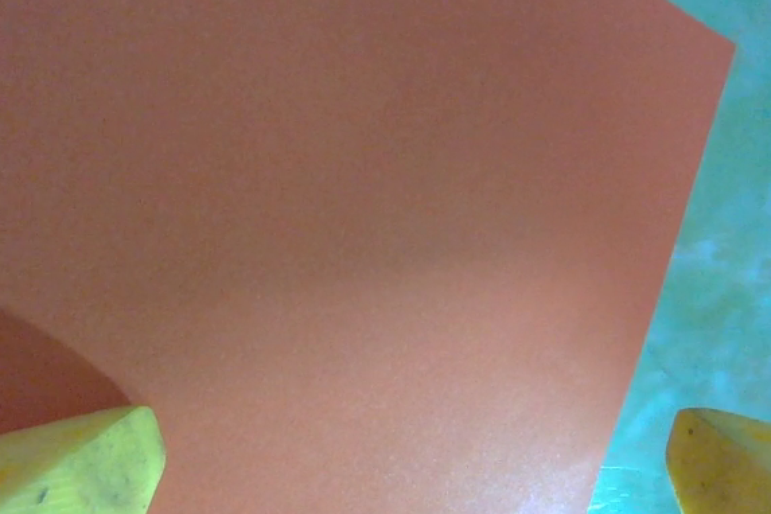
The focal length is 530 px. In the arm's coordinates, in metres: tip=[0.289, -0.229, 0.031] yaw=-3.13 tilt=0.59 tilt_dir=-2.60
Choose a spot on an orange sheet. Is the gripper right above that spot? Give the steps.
Orange sheet: at (338, 179)
Going straight down, the gripper lands at: (366, 359)
Gap right in the image ≈ -0.006 m
Gap up in the image ≈ 0.039 m
Image right, in the arm's axes = (cos(yaw), sin(yaw)) = (cos(-3.13), sin(-3.13)) = (-1.000, -0.012)
Image up, in the arm's axes = (-sin(yaw), cos(yaw)) = (0.012, -1.000)
Move = gap right × image right + gap up × image up = -0.006 × (-1.000, -0.012) + 0.039 × (0.012, -1.000) = (0.006, -0.039) m
Target = tip + move = (0.289, -0.229) + (0.006, -0.039) = (0.295, -0.268) m
Distance to move = √(0.006² + (-0.039)²) = 0.039 m
Lined up (within 0.02 m)? 0.039 ≥ 0.02, so no
